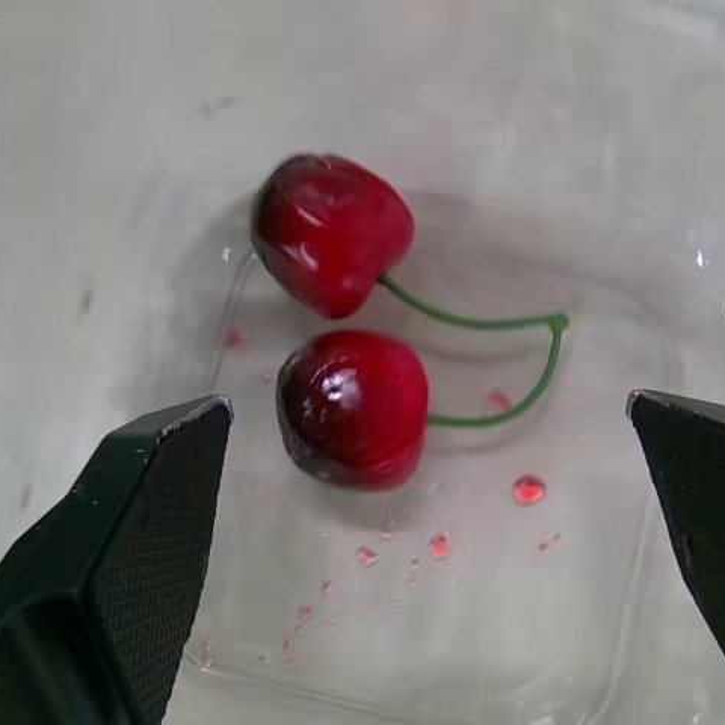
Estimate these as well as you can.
The red cherry seen at (x=330, y=225) is roughly three centimetres across.
Of the two, the red cherry seen at (x=330, y=225) and the green stem seen at (x=558, y=320), the farther is the green stem.
